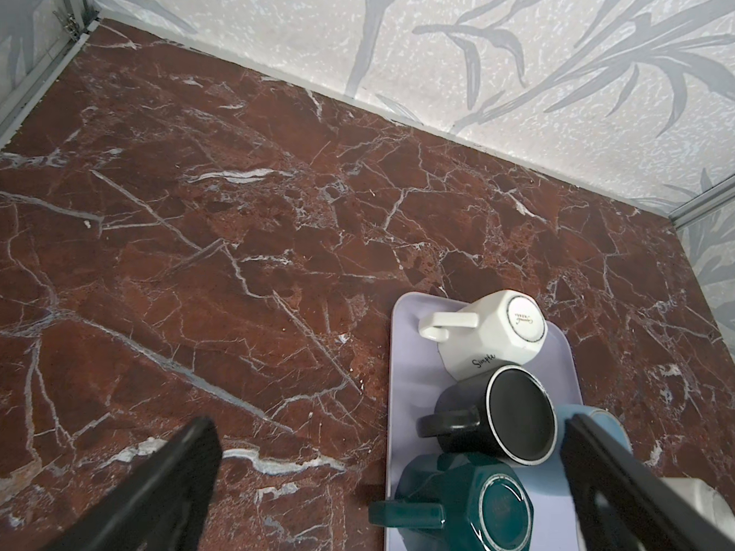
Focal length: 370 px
Pushing the upside-down teal mug @ column 481, row 514 to the tray @ column 407, row 343 moves it, in depth from the camera, farther
Relative to the upside-down white mug @ column 497, row 335, the gripper is on the left.
To get to the spot where the tray @ column 407, row 343 is, the upside-down white mug @ column 497, row 335 should go, by the camera's axes, 8.7 centimetres left, 2.7 centimetres down and 6.7 centimetres forward.
Sliding the upside-down teal mug @ column 481, row 514 over to the upside-down white mug @ column 497, row 335 would move it in the image in this vertical direction: up.
The vertical direction in the picture that takes the black mug @ column 508, row 417 to the upside-down teal mug @ column 481, row 514 is down.
Increasing the gripper's distance from the upside-down teal mug @ column 481, row 514 requires a lateral move to the left.
Relative to the gripper, the black mug @ column 508, row 417 is on the right.
